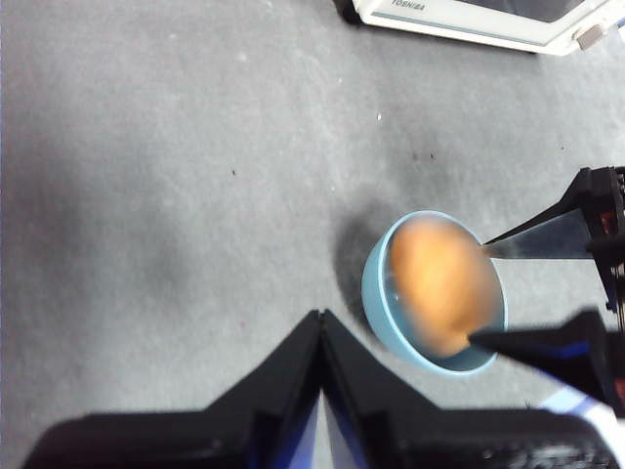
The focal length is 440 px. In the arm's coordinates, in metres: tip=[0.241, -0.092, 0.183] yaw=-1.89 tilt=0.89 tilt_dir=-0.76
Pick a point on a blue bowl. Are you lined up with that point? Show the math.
Blue bowl: at (392, 326)
Going straight down, the gripper lands at: (183, 393)
Error right in the image ≈ 0.120 m
Error up in the image ≈ 0.042 m
Image right, in the arm's axes = (cos(yaw), sin(yaw)) = (cos(-1.89), sin(-1.89)) = (-0.314, -0.949)
Image up, in the arm's axes = (-sin(yaw), cos(yaw)) = (0.949, -0.314)
Move = error right · image right + error up · image up = 0.120 · (-0.314, -0.949) + 0.042 · (0.949, -0.314) = (0.002, -0.127) m
Target = tip + move = (0.241, -0.092) + (0.002, -0.127) = (0.243, -0.219) m
Distance to move = √(0.002² + (-0.127)²) = 0.127 m
Lined up (within 0.02 m)? 0.127 ≥ 0.02, so no
